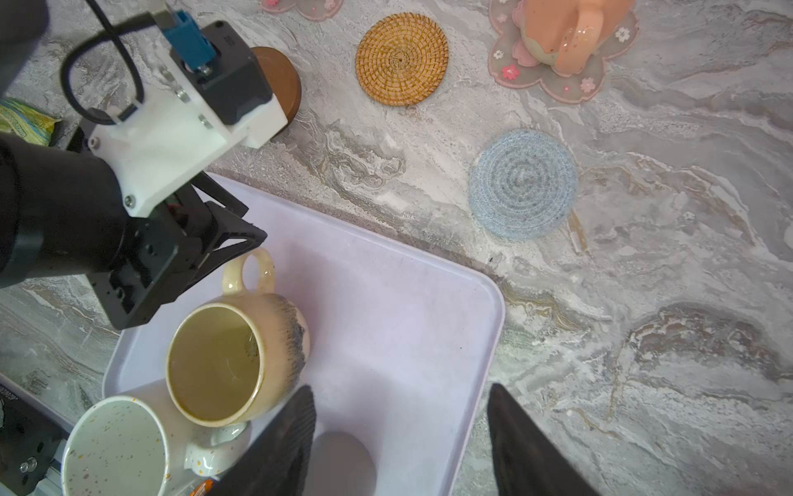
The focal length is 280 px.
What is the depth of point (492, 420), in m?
0.091
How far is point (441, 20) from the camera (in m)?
0.326
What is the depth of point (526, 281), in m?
0.278
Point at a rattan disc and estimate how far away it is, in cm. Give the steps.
Position in the image: (401, 59)
Edges: (355, 59), (448, 59)
Span in the image = 448 - 355 = 93 px
Real span: about 10.8 cm
Distance from the camera = focal length * real span / span in the image = 280 * 10.8 / 93 = 32.5 cm
